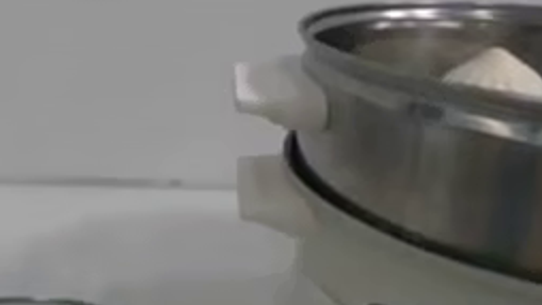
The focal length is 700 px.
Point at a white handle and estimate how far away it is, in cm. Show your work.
Location: (278, 94)
Endpoints: (235, 92), (323, 92)
Size in pixels = 323 - 235 = 88 px
Physical size ≈ 4.4 cm
Depth = focal length · physical size / size in pixels = 700 · 4.4 / 88 = 35.0 cm
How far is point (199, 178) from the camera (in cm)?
73.1
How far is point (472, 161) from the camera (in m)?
0.278
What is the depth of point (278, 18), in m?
0.677
